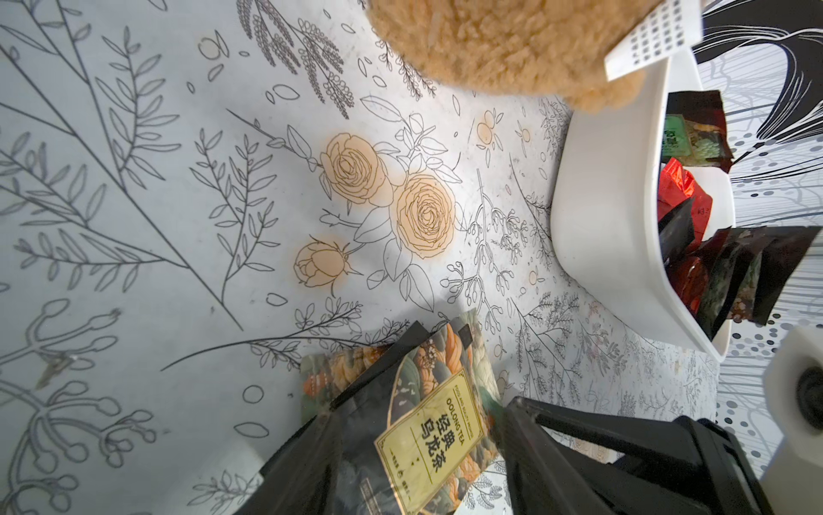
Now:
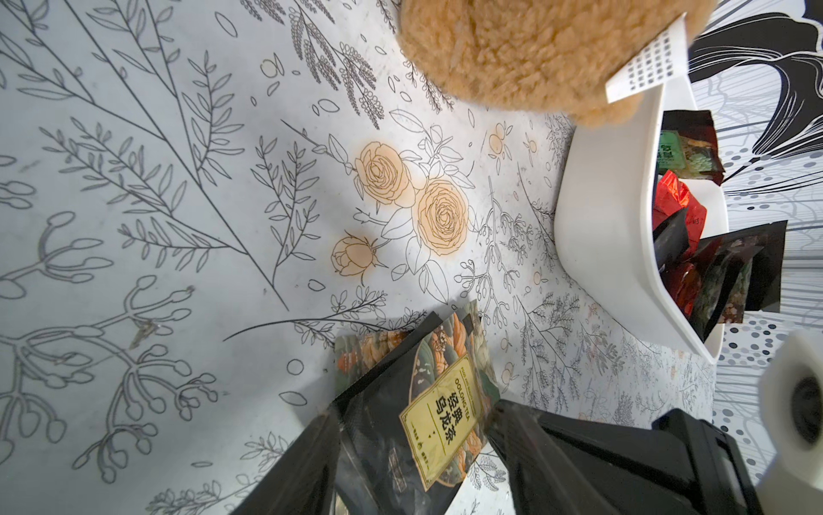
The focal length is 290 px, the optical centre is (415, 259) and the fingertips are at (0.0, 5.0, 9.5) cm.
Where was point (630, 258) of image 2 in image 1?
[633, 253]
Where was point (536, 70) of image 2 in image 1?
[525, 44]
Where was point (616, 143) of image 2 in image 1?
[617, 129]
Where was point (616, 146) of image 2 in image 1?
[617, 132]
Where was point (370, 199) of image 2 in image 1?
[339, 199]
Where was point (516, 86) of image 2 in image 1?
[502, 66]
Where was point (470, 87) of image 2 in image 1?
[452, 69]
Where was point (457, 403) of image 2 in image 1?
[448, 426]
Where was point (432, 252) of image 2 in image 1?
[414, 255]
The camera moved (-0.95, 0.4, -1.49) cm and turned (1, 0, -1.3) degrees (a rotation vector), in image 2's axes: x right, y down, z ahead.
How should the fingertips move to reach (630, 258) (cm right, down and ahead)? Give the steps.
In image 1: (633, 253)
Lens distortion: small
Without the rotation = (633, 253) rotated by (-1, 0, 1.3) degrees = (633, 263)
Parallax in y = 263 - 258 = 5 px, too small to triangulate
Depth by eye: about 17.2 cm
Right of the camera = (x - centre x) * depth / focal length = (630 - 415) * 17.2 / 290 = 12.8 cm
Down from the camera = (y - centre y) * depth / focal length = (258 - 259) * 17.2 / 290 = -0.1 cm
From the fingertips = (right, down, depth) - fingertips = (12.8, -0.1, 17.2) - (0.0, 5.0, 9.5) = (12.8, -5.1, 7.7) cm
Is that point where the fingertips would close? no
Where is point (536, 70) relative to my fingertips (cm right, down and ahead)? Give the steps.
In image 1: (525, 44)
Lens distortion: small
Without the rotation = (525, 44) rotated by (-1, 0, 1.3) degrees = (528, 54)
Parallax in y = 54 - 70 = -16 px
Pixels from centre = 54 - 259 = -205 px
Depth = (focal length * move down - pixels from centre * move ahead) / parallax = (290 * 0.4 - (-205) * (-1.49)) / (-16) = (116 - 305.45) / (-16) = -189.45 / (-16) = 11.8 cm
Right of the camera: about 5.0 cm
Down from the camera: about -7.2 cm
From the fingertips = (right, down, depth) - fingertips = (5.0, -7.2, 11.8) - (0.0, 5.0, 9.5) = (5.0, -12.2, 2.3) cm
Is that point where the fingertips would close? no
